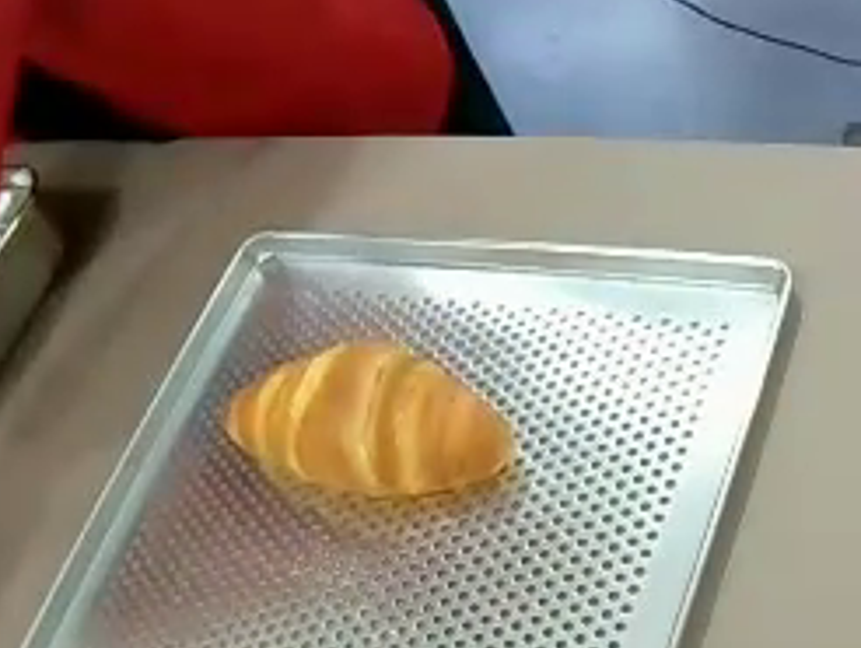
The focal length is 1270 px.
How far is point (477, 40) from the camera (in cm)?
223.7
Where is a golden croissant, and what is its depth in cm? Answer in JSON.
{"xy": [365, 418], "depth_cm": 52.5}
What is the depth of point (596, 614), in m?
0.488
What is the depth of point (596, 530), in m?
0.510
